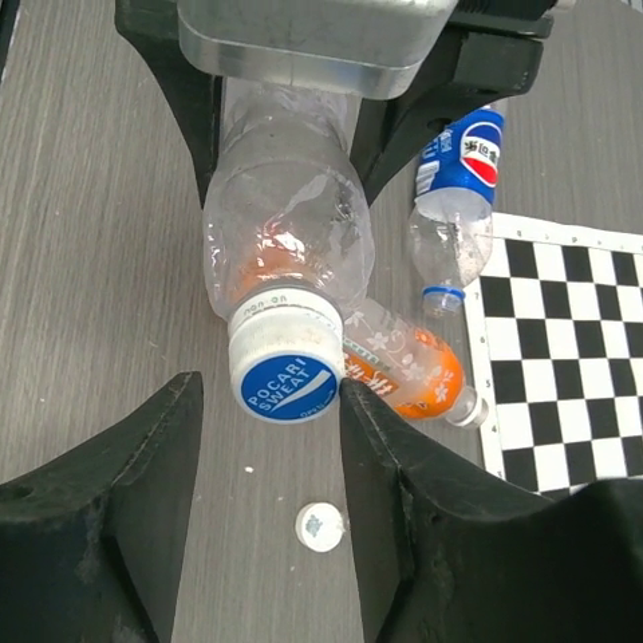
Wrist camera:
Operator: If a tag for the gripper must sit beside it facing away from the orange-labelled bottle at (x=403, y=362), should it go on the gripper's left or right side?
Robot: Left.
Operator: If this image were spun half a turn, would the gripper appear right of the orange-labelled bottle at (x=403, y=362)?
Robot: Yes.
